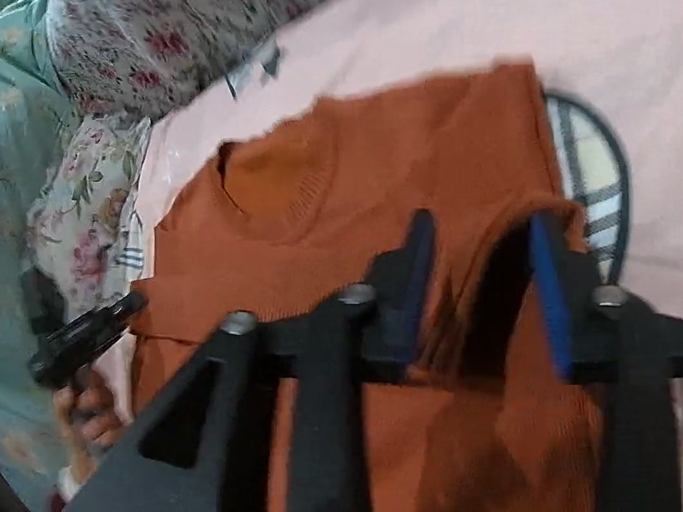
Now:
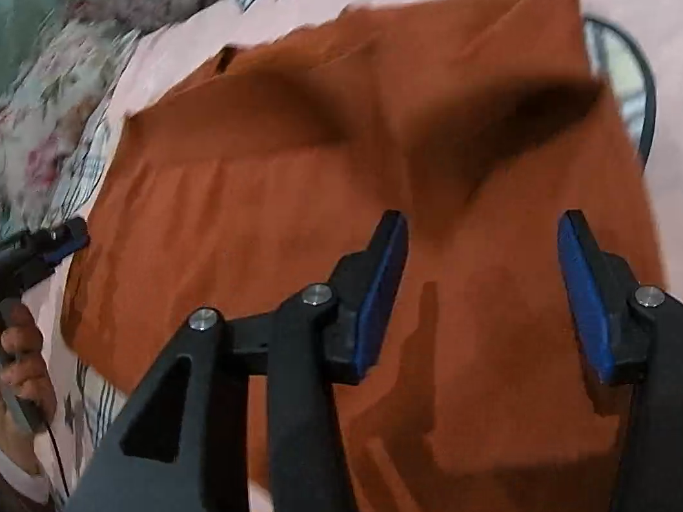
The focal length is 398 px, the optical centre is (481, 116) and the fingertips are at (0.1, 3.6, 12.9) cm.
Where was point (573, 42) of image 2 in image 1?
[532, 135]
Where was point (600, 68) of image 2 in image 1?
[568, 161]
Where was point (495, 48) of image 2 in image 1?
[454, 146]
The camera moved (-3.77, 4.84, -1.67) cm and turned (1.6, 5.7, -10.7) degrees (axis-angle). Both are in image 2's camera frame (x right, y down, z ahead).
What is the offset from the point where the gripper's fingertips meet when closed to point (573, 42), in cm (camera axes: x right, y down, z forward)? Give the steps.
In image 1: (532, 135)
Lens distortion: small
Without the rotation = (532, 135) rotated by (-1.6, -5.7, 10.7) degrees = (487, 151)
Shift in y = 151 - 42 = 109 px
Pixels from centre = 151 - 116 = 35 px
Depth = (focal length * move down - pixels from centre * move ahead) / shift = (398 * 4.84 - 35 * (-1.67)) / 109 = (1926.32 - (-58.45)) / 109 = 1984.77 / 109 = 18.2 cm
Right of the camera ~ 4.4 cm
Down from the camera ~ -3.5 cm
From the fingertips = (right, down, depth) - fingertips = (4.4, -3.5, 18.2) - (0.1, 3.6, 12.9) = (4.3, -7.1, 5.3) cm
Between the fingers? no
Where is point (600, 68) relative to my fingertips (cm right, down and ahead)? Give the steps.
In image 1: (568, 161)
Lens distortion: small
Without the rotation = (568, 161) rotated by (-1.6, -5.7, 10.7) degrees = (517, 183)
Shift in y = 183 - 68 = 115 px
Pixels from centre = 183 - 116 = 67 px
Depth = (focal length * move down - pixels from centre * move ahead) / shift = (398 * 4.84 - 67 * (-1.67)) / 115 = (1926.32 - (-111.89)) / 115 = 2038.21 / 115 = 17.7 cm
Right of the camera ~ 5.5 cm
Down from the camera ~ -2.2 cm
From the fingertips = (right, down, depth) - fingertips = (5.5, -2.2, 17.7) - (0.1, 3.6, 12.9) = (5.4, -5.8, 4.8) cm
Between the fingers? no
